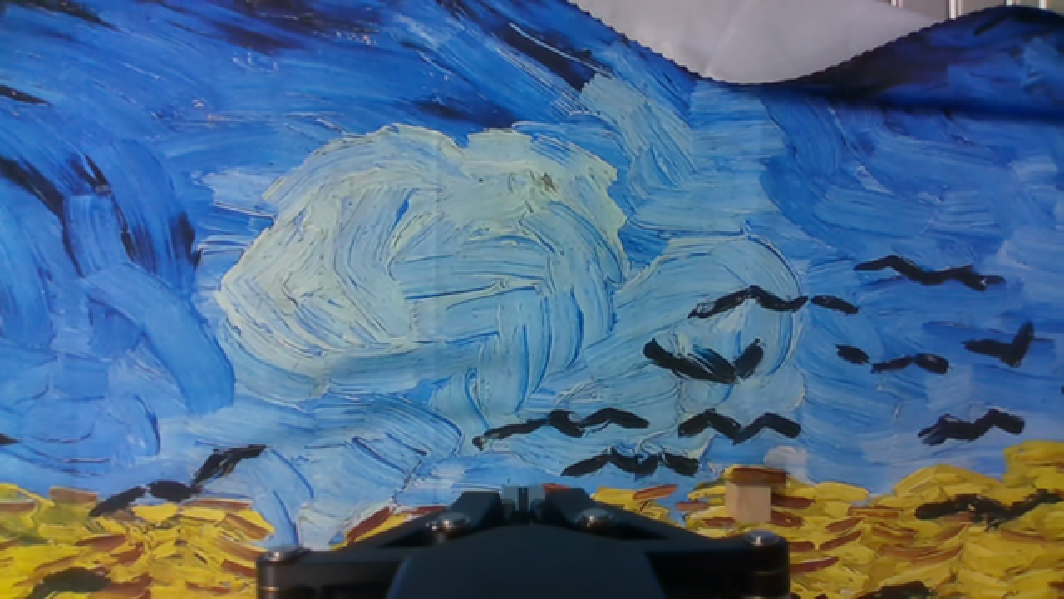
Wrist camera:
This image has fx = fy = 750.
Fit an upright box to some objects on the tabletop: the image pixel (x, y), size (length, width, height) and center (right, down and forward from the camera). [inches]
- small wooden block: [743, 503], [0.8, 0.8, 0.7], [4.8, 4.5, 17.0] in

